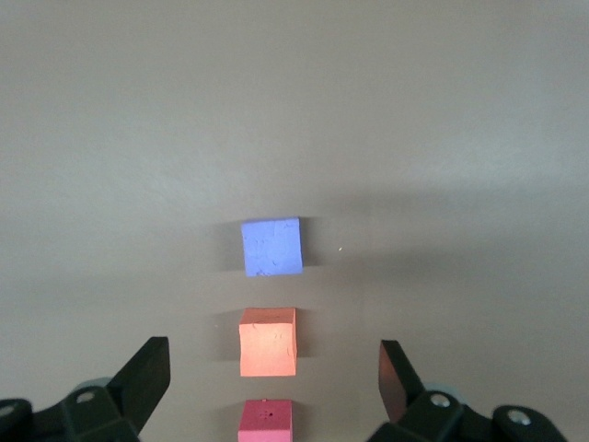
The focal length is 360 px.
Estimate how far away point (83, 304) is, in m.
0.448
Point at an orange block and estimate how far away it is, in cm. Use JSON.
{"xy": [268, 342], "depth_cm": 39.6}
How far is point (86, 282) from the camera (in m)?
0.445
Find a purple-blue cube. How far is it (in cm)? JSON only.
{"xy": [273, 247], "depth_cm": 38.4}
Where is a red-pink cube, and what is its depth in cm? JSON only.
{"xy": [266, 420], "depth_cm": 42.3}
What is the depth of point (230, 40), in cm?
41.9
